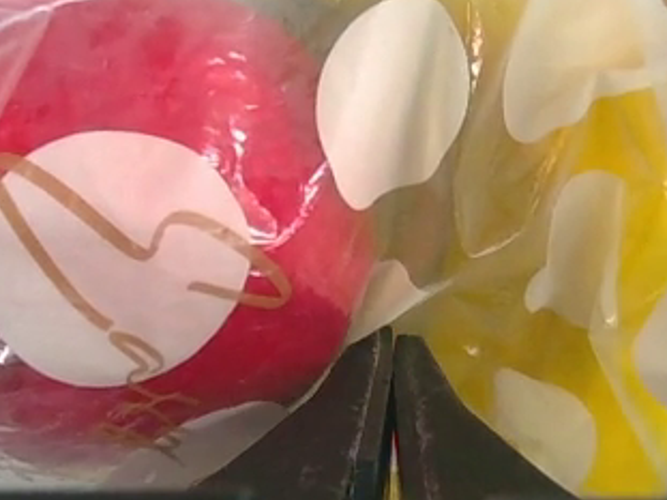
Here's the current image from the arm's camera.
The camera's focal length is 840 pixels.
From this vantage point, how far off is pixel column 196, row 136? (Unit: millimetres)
Approximately 110 millimetres.
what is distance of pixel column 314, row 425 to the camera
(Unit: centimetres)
Around 9.9 centimetres.
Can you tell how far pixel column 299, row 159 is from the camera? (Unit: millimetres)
I'd say 113 millimetres.
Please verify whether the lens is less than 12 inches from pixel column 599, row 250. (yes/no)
yes
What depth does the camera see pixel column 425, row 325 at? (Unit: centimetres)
Close to 14.2 centimetres.
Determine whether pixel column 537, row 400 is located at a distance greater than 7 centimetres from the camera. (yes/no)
yes
